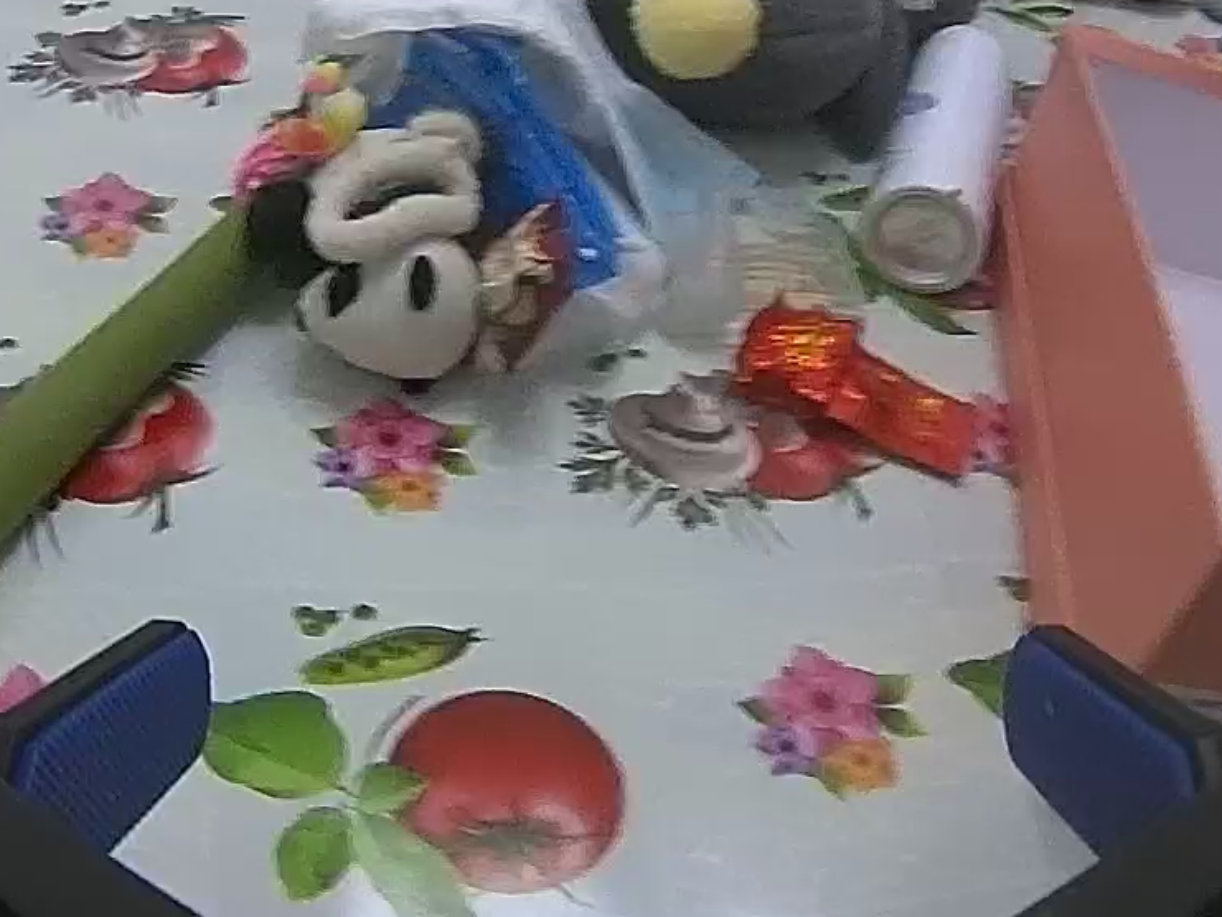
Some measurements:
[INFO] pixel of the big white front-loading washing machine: No big white front-loading washing machine in view.
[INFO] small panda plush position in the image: (393, 281)
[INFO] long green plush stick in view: Yes.
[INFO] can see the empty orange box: Yes.
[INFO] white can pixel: (937, 157)
